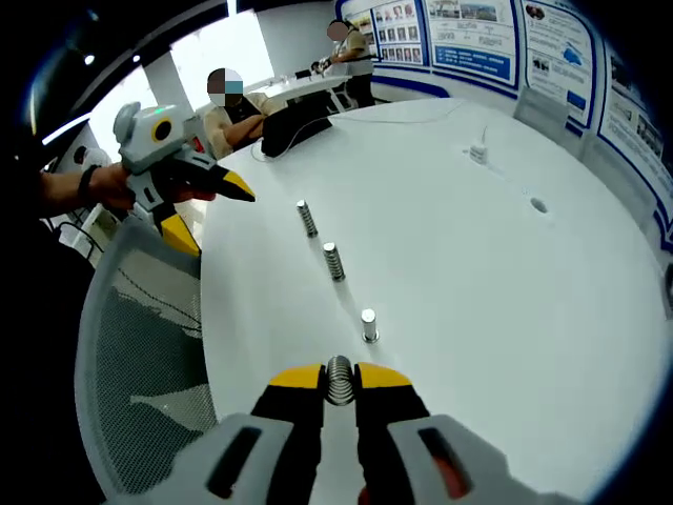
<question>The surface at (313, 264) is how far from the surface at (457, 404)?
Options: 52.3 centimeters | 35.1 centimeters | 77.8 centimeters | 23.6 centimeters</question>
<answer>23.6 centimeters</answer>
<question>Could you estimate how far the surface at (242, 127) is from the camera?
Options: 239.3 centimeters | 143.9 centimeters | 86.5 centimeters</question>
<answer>86.5 centimeters</answer>
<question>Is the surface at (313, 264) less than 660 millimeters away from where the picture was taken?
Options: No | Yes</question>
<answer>Yes</answer>
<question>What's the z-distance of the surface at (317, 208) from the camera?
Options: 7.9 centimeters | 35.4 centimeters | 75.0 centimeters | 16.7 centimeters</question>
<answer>35.4 centimeters</answer>
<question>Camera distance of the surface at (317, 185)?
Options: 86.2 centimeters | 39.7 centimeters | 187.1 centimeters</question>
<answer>39.7 centimeters</answer>
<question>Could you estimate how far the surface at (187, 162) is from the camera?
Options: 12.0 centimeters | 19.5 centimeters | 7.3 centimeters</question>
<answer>19.5 centimeters</answer>
